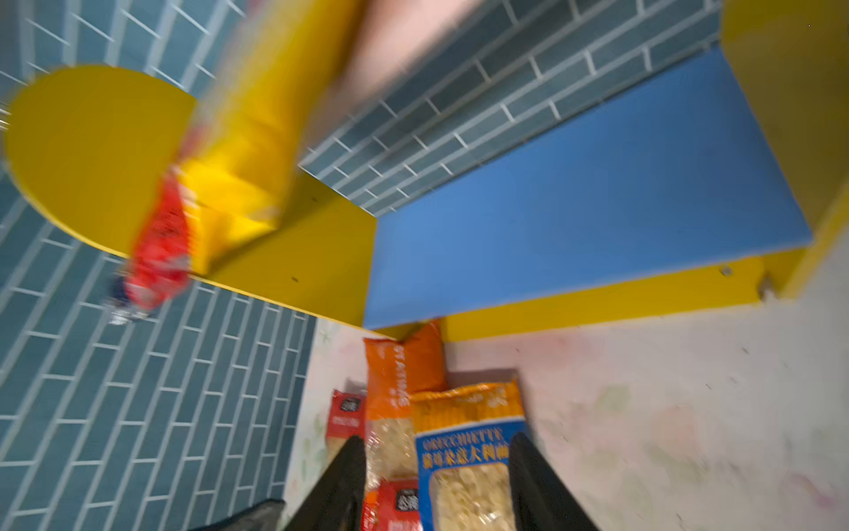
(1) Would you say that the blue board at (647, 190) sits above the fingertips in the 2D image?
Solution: yes
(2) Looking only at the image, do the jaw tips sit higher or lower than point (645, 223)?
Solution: lower
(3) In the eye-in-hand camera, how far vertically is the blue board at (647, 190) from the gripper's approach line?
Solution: up by 27 mm
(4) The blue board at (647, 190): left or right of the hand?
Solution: right
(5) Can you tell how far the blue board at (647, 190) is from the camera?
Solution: about 290 mm
